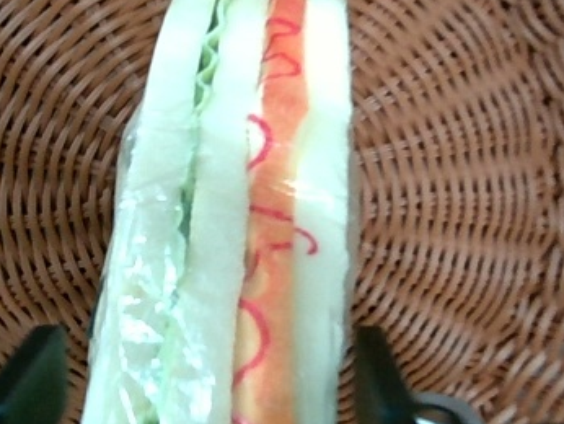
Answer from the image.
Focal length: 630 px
For the sandwich @ [224, 284] to get to the basket @ [517, 70], it must be dragged across the image to the right.
For the sandwich @ [224, 284] versus the basket @ [517, 70] in the camera frame, the vertical direction is down.
the basket @ [517, 70] is the destination; in depth from the camera, the sandwich @ [224, 284] goes farther
